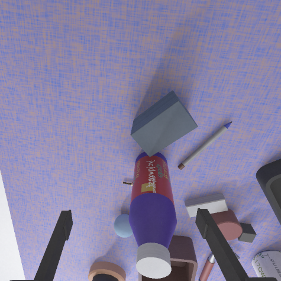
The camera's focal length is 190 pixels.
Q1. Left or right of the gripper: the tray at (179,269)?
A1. Right.

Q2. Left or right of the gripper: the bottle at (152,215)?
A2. Right.

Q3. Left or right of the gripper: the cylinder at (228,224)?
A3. Right.

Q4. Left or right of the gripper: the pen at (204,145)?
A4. Right.

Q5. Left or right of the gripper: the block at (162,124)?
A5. Right.

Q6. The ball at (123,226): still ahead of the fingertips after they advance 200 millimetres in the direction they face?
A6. Nope.

